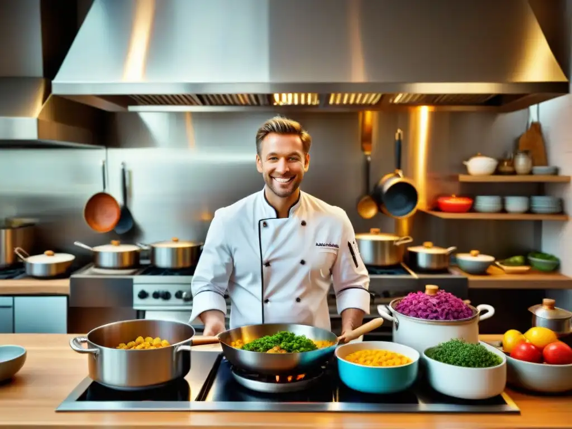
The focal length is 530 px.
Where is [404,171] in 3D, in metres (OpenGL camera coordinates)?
(0.87, 0.32, -3.93)

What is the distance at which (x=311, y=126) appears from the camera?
390cm

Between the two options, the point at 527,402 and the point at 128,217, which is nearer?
the point at 527,402

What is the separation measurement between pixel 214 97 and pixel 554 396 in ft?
8.32

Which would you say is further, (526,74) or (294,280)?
(526,74)

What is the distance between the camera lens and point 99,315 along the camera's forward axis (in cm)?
364

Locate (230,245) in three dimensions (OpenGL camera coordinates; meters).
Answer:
(-0.25, -0.14, -2.40)

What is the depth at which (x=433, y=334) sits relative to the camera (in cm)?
167

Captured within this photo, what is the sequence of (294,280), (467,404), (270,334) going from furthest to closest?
(294,280) > (270,334) > (467,404)

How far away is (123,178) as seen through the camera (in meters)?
3.88

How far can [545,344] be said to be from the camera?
1656 mm

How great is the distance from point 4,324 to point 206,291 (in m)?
1.74

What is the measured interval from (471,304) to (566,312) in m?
1.86

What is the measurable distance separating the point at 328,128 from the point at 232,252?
178 centimetres

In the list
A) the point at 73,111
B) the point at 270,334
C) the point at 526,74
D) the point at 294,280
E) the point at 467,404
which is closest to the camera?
the point at 467,404

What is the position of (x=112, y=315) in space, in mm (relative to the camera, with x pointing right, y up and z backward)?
(-1194, -698, -3674)

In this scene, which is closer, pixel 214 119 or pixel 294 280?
pixel 294 280

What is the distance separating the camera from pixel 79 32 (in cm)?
298

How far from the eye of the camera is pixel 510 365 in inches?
64.1

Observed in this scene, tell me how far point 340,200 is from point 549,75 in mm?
1621

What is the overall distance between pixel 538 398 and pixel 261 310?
1.17 metres

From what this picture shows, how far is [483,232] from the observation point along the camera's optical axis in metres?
3.94

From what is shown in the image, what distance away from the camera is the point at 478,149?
153 inches
